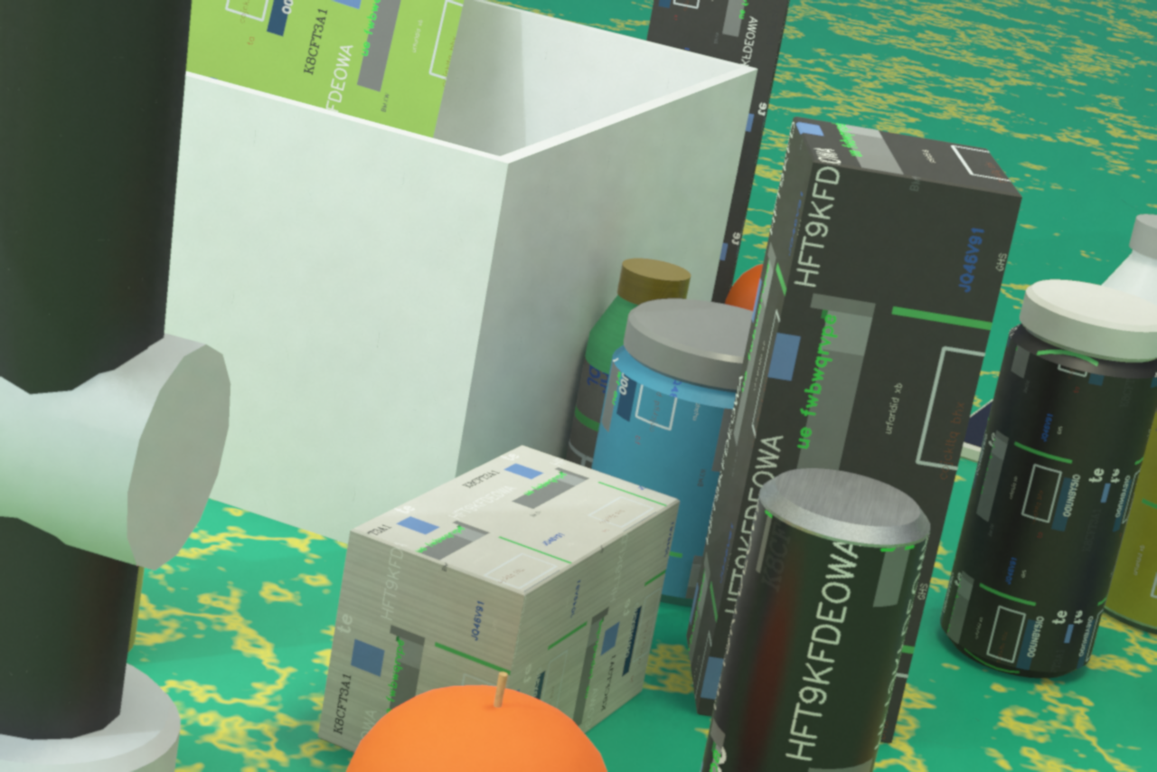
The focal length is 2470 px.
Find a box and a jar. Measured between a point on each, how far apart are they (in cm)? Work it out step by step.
Box: pixel (859, 345), depth ~ 85.8 cm
Jar: pixel (1054, 480), depth ~ 95.6 cm
Difference in the image plane ~ 10.0 cm
Depth difference = 95.6 - 85.8 = 9.8 cm
Straight-line distance = sqrt(difference in the image plane**2 + depth difference**2) = sqrt(10.0**2 + 9.8**2) = 14.0 cm
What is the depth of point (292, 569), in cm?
96.3
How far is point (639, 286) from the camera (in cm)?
104.6
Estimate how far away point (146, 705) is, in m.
0.761
